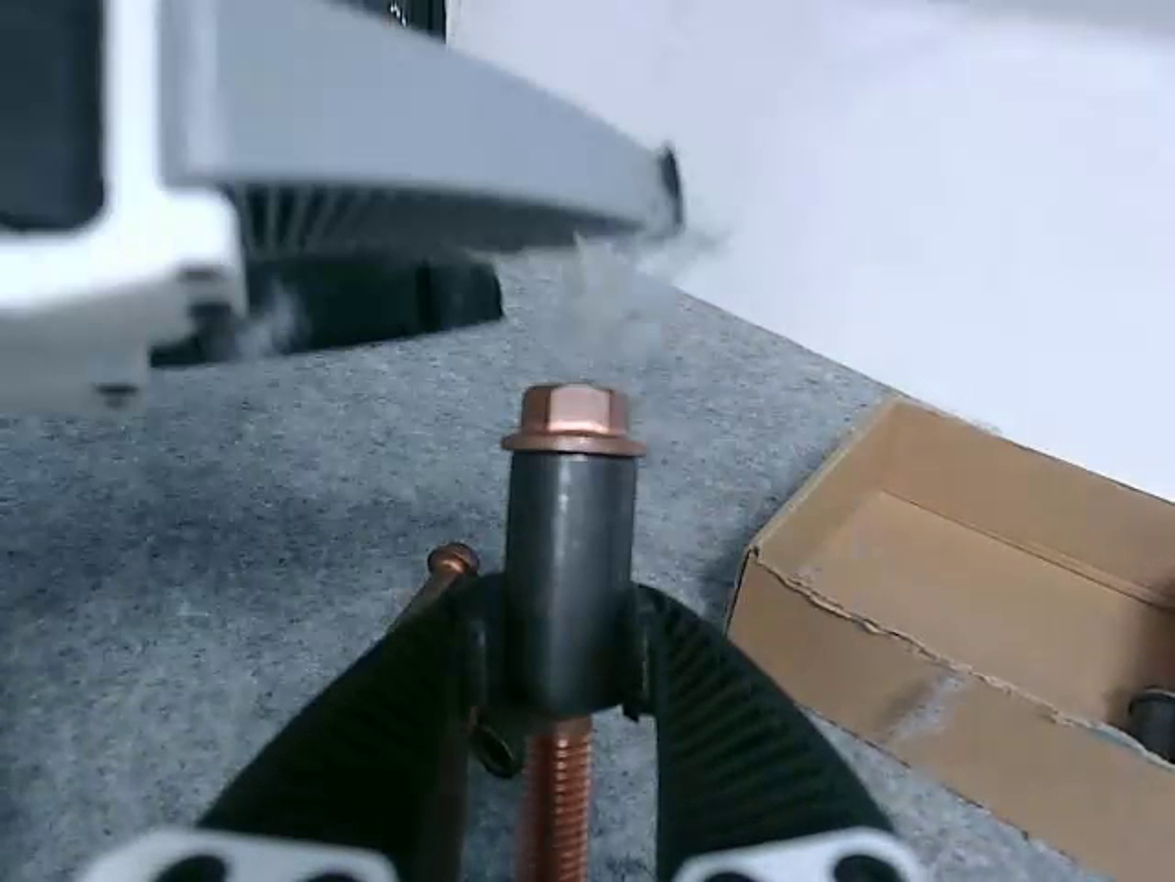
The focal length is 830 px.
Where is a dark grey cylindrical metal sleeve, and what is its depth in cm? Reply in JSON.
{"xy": [573, 500], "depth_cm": 10.7}
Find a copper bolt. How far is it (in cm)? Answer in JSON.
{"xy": [557, 803], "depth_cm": 11.1}
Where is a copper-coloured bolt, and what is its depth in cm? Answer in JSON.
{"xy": [573, 418], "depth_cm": 11.2}
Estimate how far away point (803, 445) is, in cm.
43.5
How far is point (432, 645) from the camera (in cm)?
9.9
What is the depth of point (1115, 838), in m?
0.237
